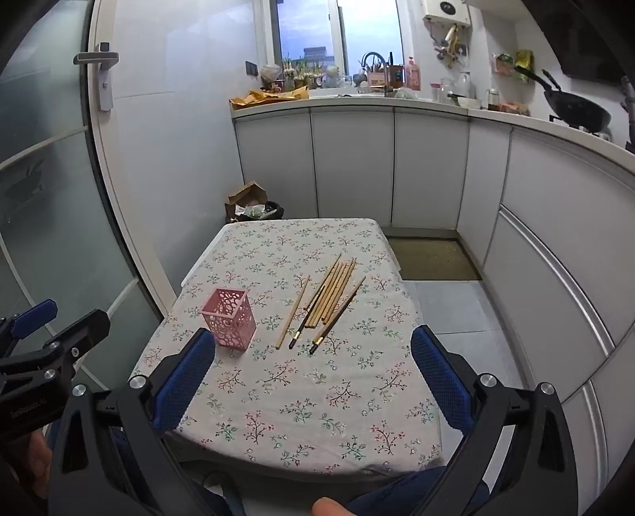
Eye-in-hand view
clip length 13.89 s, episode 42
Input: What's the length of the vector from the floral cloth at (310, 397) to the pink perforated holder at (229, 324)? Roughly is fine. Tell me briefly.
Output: Roughly 8 in in a straight line.
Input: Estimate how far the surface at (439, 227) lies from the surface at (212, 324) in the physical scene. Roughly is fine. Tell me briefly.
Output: Looks like 51 in.
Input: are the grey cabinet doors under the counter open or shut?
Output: shut
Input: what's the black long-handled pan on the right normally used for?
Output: cooking or frying food
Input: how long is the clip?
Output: 13.89 s
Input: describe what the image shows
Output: A kitchen with curved grey cabinets and a table under a floral cloth, holding a pink basket and a group of thin sticks that look like pencils, with black and blue gripper jaws in the foreground.
